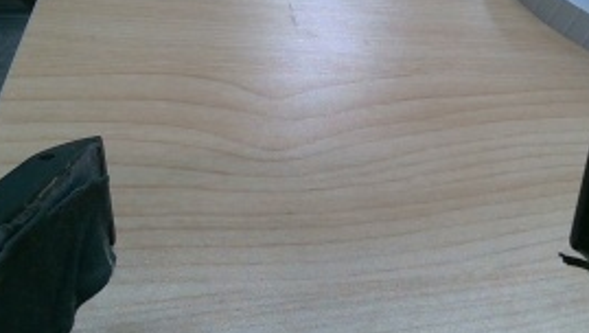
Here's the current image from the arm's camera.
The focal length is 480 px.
> Tell me if point (410, 281) is beyond 20 cm from the camera.
A: No
B: Yes
A: No
> Tell me if point (143, 101) is beyond 30 cm from the camera.
A: No
B: Yes
A: No
> Tell me if point (266, 161) is beyond 40 cm from the camera.
A: No
B: Yes
A: No
